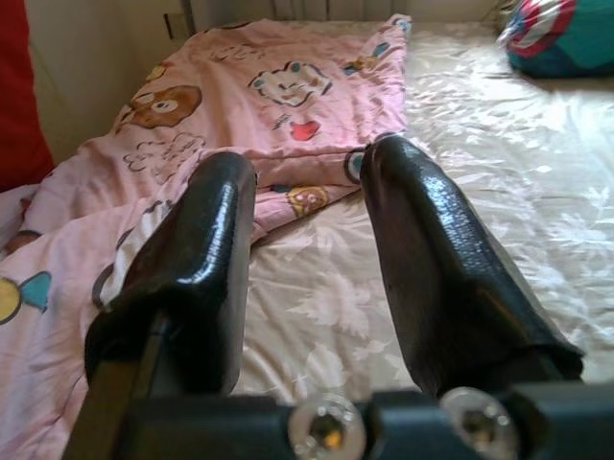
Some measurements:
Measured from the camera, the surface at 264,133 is 68.9 centimeters away.
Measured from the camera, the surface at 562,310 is 43.0 centimeters away.
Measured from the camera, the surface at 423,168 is 7.5 centimeters away.
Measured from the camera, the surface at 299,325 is 42.7 centimeters away.
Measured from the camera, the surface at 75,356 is 36.4 centimeters away.
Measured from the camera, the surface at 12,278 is 38.1 centimeters away.
